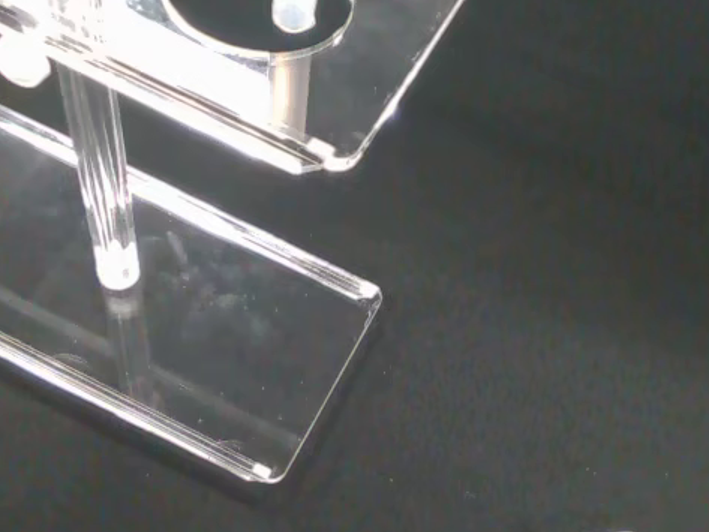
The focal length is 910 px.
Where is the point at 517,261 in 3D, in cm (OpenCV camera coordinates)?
(7.4, -0.2, 41.3)

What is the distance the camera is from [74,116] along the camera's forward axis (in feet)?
0.960

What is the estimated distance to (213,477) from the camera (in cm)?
34.5

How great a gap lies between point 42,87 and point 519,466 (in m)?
0.272

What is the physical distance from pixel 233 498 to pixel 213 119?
0.594 ft

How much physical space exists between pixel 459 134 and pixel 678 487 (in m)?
0.191

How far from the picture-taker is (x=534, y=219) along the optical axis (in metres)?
0.427

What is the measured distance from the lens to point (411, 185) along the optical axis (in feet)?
1.405

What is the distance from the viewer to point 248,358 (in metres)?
0.370

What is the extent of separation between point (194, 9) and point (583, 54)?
32.1 cm

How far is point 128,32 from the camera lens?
0.696 feet

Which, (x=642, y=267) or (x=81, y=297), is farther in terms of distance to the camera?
(x=642, y=267)

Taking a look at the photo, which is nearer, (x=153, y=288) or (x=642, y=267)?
(x=153, y=288)

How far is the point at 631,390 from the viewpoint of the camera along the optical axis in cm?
38.6

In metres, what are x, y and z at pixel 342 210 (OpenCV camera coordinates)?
(-0.005, -0.025, 0.415)

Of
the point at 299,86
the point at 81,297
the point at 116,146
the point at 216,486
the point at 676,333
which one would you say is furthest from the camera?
the point at 676,333

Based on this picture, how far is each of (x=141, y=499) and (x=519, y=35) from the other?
308 millimetres

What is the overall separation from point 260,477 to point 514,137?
212 millimetres

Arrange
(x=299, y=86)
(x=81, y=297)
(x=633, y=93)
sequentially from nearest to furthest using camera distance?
(x=299, y=86), (x=81, y=297), (x=633, y=93)

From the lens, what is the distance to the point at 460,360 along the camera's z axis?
1.257 feet

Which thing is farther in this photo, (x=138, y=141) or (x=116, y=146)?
(x=138, y=141)

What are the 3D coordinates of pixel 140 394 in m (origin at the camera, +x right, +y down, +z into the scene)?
(-0.082, 0.049, 0.357)

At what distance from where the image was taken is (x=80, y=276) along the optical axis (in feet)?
1.247
